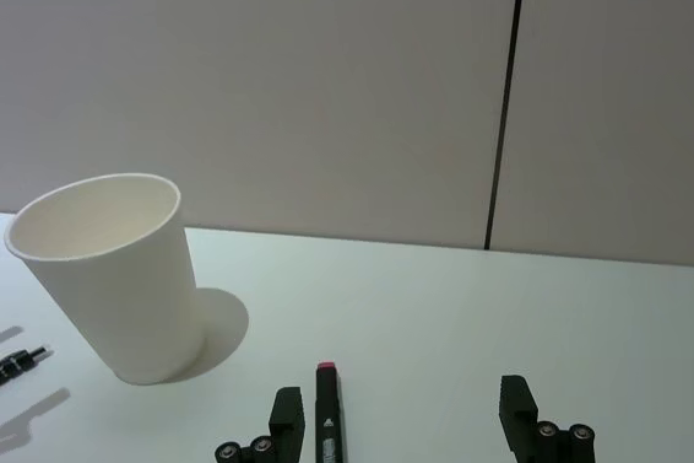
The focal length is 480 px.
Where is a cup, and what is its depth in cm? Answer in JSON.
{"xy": [118, 308], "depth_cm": 27.1}
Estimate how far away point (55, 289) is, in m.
0.258
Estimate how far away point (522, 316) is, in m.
0.360
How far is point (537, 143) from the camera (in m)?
0.358
